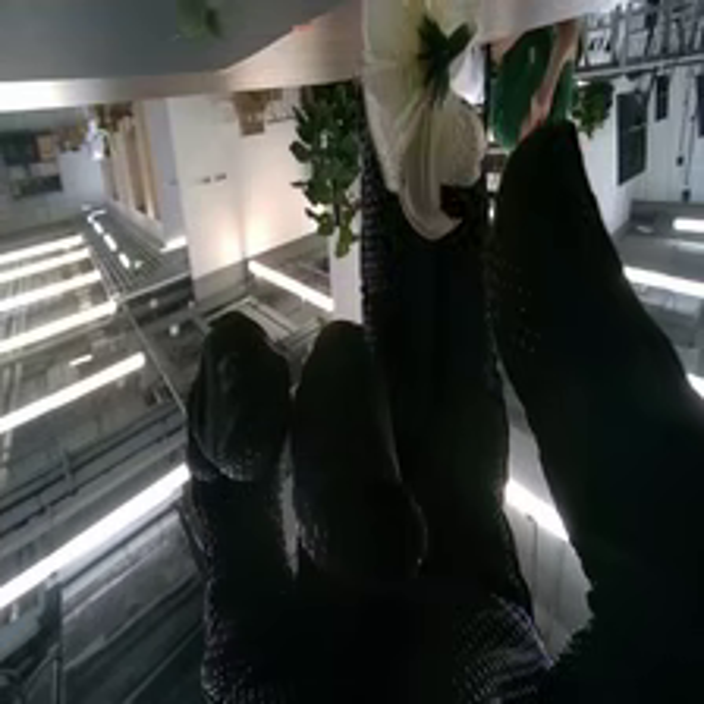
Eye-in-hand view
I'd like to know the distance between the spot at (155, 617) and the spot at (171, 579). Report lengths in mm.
195 mm
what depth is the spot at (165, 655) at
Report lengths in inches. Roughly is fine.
96 in
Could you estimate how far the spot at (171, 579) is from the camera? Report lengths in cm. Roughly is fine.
275 cm
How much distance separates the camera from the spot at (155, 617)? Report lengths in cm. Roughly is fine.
258 cm
